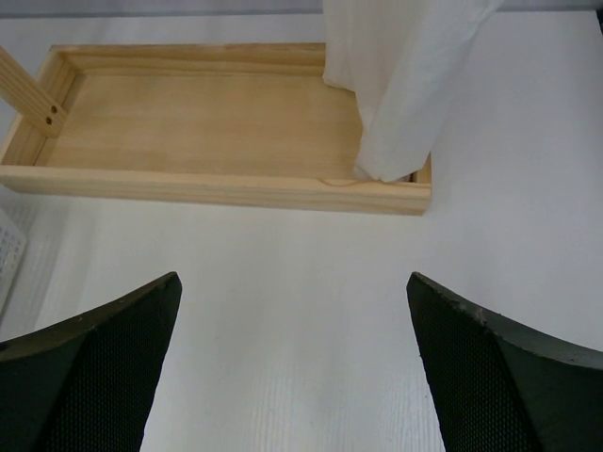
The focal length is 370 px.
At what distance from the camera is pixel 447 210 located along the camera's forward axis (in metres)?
0.447

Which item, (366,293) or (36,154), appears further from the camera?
(36,154)

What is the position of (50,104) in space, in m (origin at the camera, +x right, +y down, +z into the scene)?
(-0.370, -0.183, 0.537)

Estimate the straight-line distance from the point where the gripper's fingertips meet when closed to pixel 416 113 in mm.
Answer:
188

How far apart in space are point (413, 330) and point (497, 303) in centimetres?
9.6

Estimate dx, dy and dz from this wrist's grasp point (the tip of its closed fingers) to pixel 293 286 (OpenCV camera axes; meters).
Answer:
(-0.006, 0.047, 0.280)

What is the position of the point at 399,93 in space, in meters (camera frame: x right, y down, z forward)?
(0.071, -0.098, 0.266)

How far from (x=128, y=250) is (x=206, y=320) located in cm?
14.5

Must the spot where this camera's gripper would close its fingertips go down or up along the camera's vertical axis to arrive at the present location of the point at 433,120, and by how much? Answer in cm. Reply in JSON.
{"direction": "up", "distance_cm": 10.9}

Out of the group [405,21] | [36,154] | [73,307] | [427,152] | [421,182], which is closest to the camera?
[405,21]

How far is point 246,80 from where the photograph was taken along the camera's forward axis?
559 mm

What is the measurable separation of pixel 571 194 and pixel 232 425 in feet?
1.537

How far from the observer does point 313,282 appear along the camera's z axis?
42.8cm

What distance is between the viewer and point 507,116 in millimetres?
492

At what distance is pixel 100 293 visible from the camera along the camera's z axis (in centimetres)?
45.1

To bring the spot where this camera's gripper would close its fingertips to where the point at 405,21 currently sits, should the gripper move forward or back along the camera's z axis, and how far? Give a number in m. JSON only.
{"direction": "forward", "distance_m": 0.117}

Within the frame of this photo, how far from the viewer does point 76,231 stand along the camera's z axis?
49.0cm

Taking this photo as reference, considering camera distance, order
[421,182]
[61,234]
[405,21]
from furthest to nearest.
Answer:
[61,234]
[421,182]
[405,21]

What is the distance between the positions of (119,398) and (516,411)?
0.097 meters

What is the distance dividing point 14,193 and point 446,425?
2.060ft

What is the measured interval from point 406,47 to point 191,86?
41.7 centimetres

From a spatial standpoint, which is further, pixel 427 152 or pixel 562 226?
pixel 562 226

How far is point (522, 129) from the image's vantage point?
0.482m

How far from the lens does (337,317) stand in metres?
0.409

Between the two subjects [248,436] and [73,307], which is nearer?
[248,436]

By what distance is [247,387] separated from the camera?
390 mm

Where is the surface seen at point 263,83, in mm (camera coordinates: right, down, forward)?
(-57, -219, 553)
